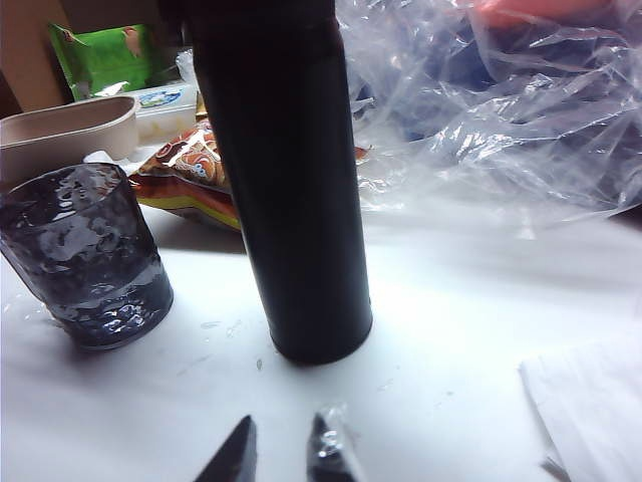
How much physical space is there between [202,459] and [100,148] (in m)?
0.384

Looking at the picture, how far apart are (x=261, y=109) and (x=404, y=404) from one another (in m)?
0.163

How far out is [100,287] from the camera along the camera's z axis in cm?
27.4

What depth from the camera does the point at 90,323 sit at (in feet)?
0.939

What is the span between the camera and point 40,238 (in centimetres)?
24.7

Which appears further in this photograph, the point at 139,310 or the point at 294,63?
the point at 139,310

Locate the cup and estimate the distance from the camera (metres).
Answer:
(85, 256), 0.261 metres

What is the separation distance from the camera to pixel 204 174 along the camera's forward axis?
36.1 centimetres

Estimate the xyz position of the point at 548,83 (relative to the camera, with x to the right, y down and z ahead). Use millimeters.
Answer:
(151, -106, 313)

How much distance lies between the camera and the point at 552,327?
0.265 meters

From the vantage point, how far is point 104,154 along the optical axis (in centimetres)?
49.0

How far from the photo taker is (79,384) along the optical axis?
27.8 centimetres

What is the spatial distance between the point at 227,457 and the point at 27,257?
0.155m

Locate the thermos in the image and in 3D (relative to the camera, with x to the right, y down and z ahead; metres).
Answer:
(286, 181), at (-0.017, -0.024, 0.191)

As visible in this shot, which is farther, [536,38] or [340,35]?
[536,38]

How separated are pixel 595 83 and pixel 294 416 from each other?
273mm

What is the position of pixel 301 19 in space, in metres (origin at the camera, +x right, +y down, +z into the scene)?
(-0.009, -0.076, 0.159)

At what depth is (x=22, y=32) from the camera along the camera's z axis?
1.947 feet
